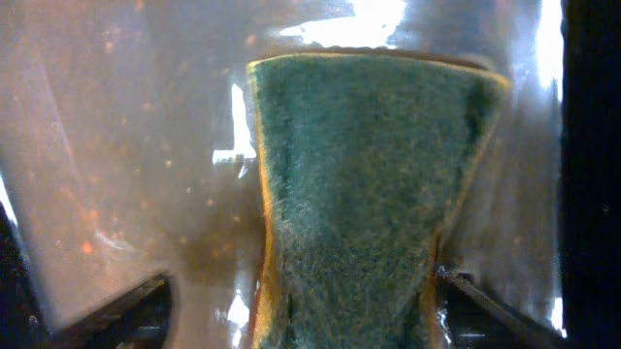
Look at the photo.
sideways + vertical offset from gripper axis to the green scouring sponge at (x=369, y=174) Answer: 0.017 meters right, then 0.036 meters up
